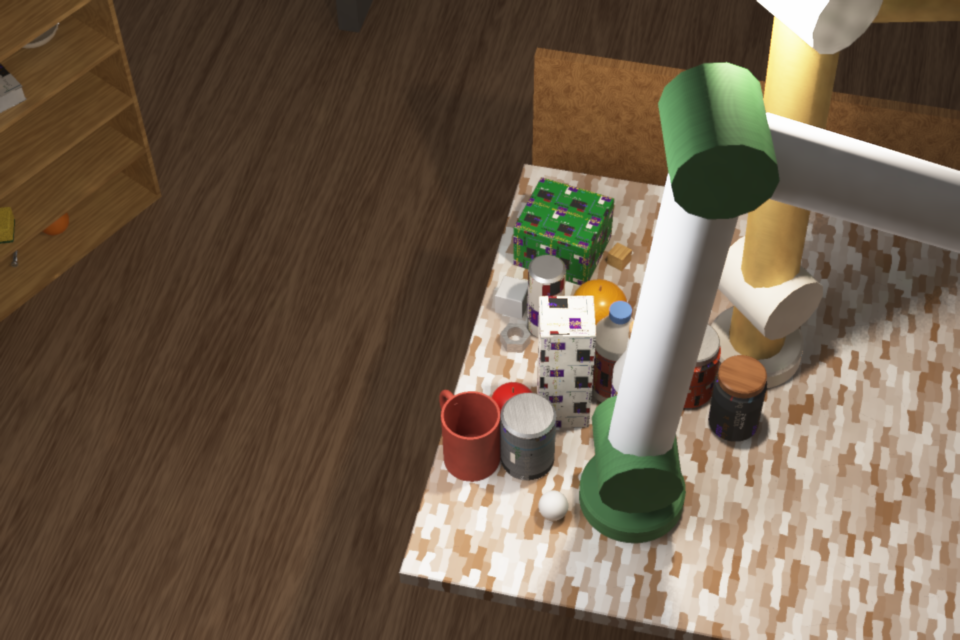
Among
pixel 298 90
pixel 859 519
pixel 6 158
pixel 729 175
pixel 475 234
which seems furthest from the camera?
pixel 298 90

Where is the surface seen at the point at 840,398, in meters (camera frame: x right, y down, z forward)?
(0.511, 0.111, 2.202)

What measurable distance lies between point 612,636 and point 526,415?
89.2cm

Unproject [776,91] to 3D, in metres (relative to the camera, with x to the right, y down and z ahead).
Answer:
(0.346, -0.266, 1.810)

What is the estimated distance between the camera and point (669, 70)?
2450 millimetres

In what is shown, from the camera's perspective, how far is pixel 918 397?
220.1 cm

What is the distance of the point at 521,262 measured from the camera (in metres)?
2.352

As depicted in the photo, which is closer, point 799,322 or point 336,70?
point 799,322

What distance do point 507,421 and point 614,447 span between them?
0.526ft

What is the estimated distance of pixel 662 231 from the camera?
165.8cm

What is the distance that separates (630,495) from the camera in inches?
78.12

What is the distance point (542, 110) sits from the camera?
8.411ft

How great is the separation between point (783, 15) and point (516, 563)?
789 mm

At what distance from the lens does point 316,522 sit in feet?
9.729

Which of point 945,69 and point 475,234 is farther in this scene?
point 945,69

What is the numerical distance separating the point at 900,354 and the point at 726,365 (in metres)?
0.318

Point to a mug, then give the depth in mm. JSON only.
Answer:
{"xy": [470, 422], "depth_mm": 2144}

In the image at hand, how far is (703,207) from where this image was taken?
1.565 metres
